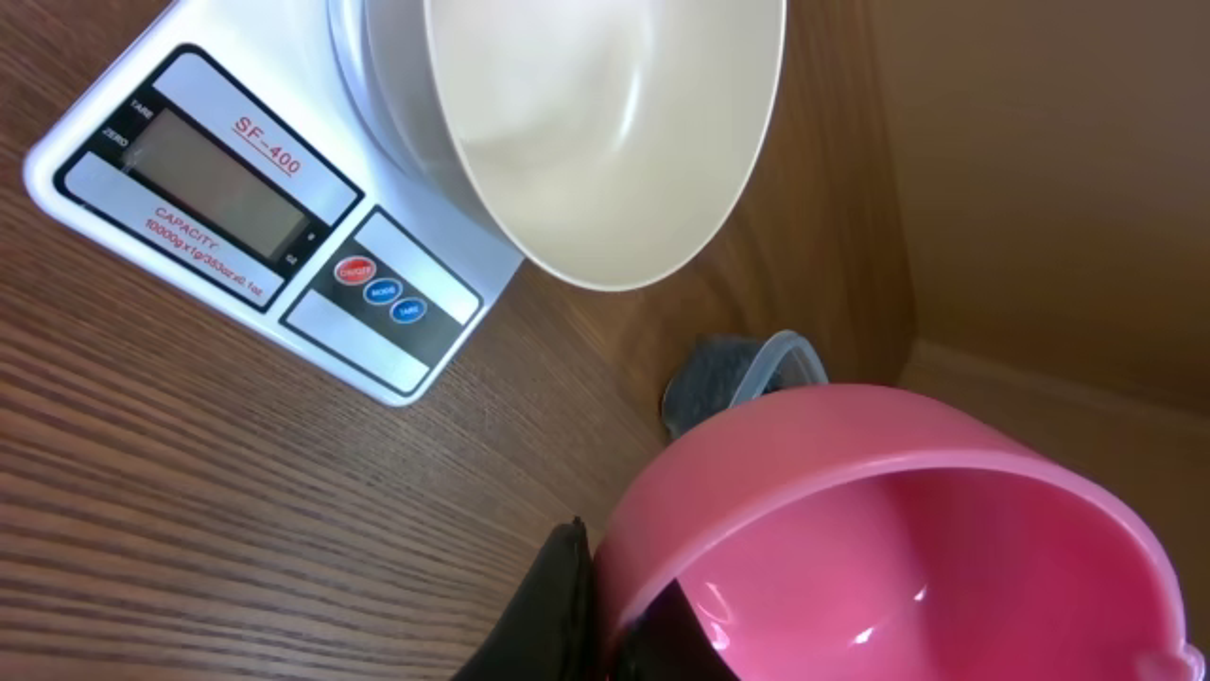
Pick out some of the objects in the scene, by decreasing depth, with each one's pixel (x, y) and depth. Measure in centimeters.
white bowl: [609, 140]; 27.2 cm
white kitchen scale: [244, 156]; 19.2 cm

